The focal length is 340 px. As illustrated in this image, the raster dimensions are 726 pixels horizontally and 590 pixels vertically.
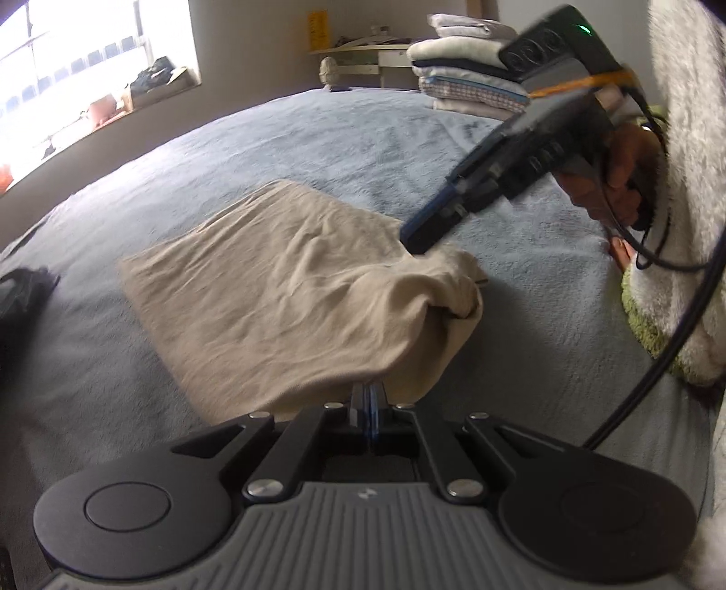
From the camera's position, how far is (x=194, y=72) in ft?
4.22

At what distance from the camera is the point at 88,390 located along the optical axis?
0.687ft

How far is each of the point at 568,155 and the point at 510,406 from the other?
15.7 cm

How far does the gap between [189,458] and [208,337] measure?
18.1 centimetres

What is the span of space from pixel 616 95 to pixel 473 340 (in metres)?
0.20

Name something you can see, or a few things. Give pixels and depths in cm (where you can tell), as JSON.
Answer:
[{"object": "grey-blue bed cover", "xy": [317, 136], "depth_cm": 58.3}, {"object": "white fleece sleeve", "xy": [680, 136]}, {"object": "folded beige garment", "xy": [281, 295], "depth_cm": 25.1}]

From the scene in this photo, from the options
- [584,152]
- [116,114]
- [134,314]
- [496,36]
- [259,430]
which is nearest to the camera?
[259,430]

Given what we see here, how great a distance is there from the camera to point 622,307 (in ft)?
0.79

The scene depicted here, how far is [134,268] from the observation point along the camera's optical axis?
0.943ft

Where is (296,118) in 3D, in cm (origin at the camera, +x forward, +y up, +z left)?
(72.8, 47.1, 17.7)

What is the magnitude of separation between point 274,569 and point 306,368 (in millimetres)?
155

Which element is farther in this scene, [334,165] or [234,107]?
[234,107]

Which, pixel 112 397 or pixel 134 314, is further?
pixel 134 314

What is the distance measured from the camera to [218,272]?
28.2cm

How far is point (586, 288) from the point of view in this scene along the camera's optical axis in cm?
26.0

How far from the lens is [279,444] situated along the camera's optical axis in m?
0.08

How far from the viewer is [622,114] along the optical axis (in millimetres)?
141

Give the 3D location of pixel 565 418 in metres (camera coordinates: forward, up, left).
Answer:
(0.182, -0.070, -0.127)
